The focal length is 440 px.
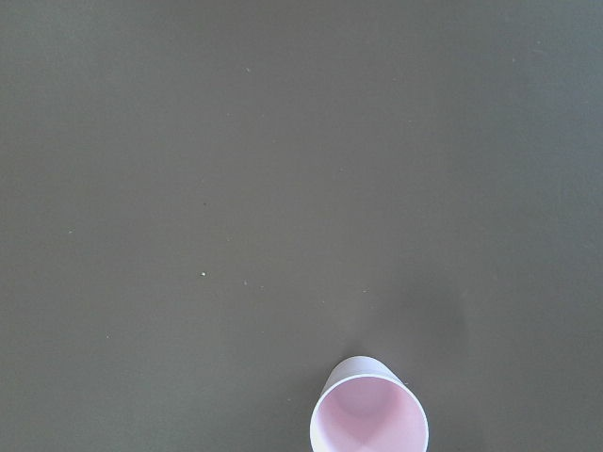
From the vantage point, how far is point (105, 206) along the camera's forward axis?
1.262 feet

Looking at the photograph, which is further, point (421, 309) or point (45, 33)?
point (45, 33)

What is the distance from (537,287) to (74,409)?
16.05 inches

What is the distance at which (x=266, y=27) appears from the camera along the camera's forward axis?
0.377 meters

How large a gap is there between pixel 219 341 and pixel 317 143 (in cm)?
18.9

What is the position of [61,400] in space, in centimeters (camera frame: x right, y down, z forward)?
(-21.2, 15.2, 38.5)

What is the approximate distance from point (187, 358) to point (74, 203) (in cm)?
16.8

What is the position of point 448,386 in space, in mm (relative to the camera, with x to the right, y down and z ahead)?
(121, 130, 361)

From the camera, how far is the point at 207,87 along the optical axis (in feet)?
1.247

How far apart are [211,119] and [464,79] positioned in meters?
0.216

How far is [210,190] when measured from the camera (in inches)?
14.89

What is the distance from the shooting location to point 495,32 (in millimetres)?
363

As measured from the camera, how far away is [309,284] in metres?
0.371

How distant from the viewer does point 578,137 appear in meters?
0.357

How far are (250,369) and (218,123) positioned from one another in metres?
0.213

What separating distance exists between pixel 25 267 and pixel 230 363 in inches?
7.94

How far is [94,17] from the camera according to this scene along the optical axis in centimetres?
38.8

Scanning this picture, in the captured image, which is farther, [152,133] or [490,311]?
[152,133]

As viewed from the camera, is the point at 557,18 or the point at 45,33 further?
the point at 45,33

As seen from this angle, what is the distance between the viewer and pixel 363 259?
368mm

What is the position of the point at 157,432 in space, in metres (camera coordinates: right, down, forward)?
(-0.125, 0.177, 0.378)
